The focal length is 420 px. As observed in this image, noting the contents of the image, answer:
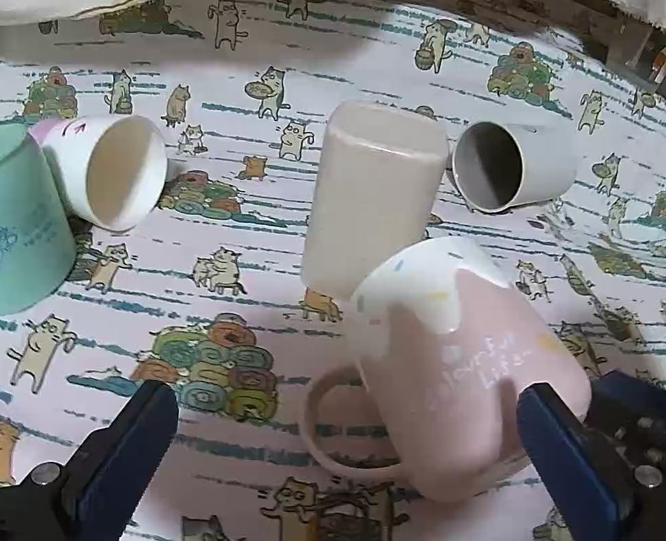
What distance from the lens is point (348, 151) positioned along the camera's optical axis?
198 millimetres

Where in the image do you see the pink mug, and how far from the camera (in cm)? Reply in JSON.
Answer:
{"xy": [456, 363], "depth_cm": 13.9}

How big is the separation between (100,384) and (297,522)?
4.61 inches

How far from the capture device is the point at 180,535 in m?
0.142

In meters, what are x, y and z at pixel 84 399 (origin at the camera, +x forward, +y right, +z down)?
(0.177, -0.124, 0.064)

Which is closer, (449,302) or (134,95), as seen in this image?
(449,302)

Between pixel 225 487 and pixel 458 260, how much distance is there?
0.136m

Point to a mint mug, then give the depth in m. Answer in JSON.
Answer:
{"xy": [3, 225], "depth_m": 0.174}

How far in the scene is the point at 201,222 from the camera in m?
0.292

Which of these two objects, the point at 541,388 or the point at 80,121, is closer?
the point at 541,388

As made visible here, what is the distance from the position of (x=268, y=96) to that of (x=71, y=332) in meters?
0.284

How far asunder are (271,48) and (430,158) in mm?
245

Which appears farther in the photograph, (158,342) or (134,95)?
(134,95)

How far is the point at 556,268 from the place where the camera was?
12.49 inches

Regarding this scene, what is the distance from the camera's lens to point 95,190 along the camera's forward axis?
251mm

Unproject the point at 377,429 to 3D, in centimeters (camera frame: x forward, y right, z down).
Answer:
(19.4, 2.1, 7.7)

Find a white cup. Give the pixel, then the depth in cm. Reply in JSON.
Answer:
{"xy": [119, 170], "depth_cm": 28.0}

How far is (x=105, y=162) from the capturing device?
0.842 ft

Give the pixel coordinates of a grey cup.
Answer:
(511, 174)

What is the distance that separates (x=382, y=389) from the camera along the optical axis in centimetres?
15.7

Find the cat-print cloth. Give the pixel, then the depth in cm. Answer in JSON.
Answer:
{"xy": [236, 232], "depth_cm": 29.0}

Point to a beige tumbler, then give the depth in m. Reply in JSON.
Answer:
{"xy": [374, 198], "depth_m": 0.209}

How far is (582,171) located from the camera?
420 mm
